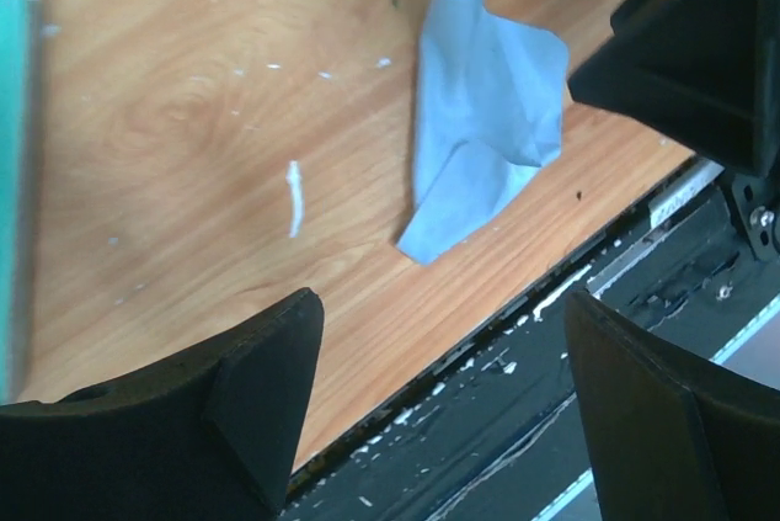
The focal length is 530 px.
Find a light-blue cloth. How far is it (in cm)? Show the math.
Position in the image: (492, 60)
Edge pixels: (415, 125), (560, 140)
Size in the image = sqrt((560 - 415)^2 + (140 - 125)^2) = 146 px
Actual size ≈ 7.2 cm
Depth = focal length * actual size / size in the image = 530 * 7.2 / 146 = 26.1 cm
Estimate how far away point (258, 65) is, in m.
0.22
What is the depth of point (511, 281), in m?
0.28
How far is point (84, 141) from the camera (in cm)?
20.0
